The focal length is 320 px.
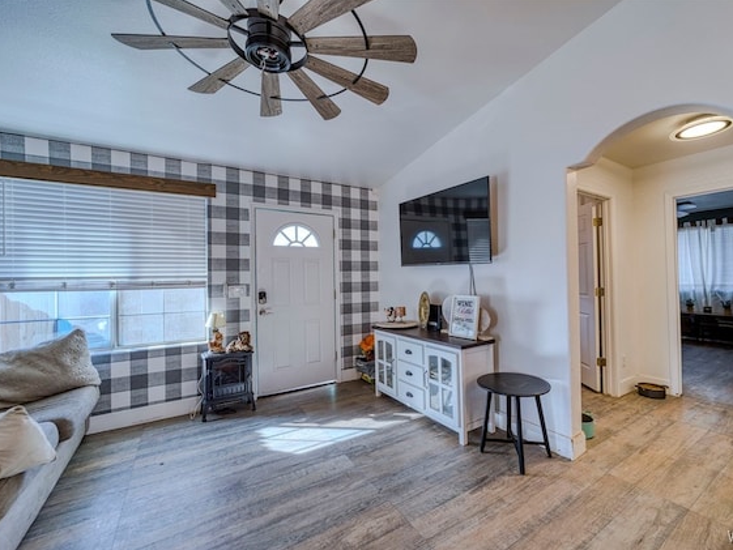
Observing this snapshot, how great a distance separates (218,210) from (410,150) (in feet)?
6.74

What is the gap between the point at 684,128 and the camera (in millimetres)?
2402

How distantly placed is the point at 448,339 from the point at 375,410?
104 centimetres

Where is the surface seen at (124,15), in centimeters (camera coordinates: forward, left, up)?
(168, 121, 131)

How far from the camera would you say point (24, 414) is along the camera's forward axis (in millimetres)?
1484

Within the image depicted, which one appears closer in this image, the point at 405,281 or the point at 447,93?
the point at 447,93

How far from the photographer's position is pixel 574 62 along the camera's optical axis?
2.08 meters

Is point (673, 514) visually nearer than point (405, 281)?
Yes

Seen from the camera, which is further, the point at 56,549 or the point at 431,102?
the point at 431,102

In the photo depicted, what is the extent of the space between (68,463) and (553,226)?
3742 millimetres

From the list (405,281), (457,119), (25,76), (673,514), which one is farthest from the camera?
(405,281)

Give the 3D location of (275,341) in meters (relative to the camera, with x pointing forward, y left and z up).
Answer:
(3.58, 0.99, -0.73)

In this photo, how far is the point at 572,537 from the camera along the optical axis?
4.85 ft

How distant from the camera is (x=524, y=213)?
237 centimetres

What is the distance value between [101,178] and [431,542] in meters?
3.55

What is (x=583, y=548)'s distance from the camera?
142 centimetres

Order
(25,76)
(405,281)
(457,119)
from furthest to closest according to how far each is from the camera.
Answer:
(405,281), (457,119), (25,76)

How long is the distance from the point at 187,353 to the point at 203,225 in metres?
1.25

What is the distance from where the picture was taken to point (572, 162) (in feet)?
6.81

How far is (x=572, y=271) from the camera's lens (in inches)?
83.8

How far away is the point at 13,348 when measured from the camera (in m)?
2.61

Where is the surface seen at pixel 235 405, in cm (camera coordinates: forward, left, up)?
(327, 129, -131)

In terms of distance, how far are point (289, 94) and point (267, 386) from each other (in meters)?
2.82
